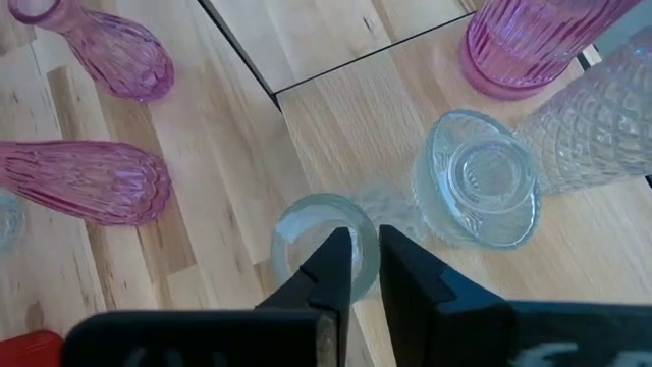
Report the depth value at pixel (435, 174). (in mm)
149
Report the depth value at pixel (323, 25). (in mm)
291
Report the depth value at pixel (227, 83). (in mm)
294
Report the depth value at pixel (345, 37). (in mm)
287
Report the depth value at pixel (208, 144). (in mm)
288
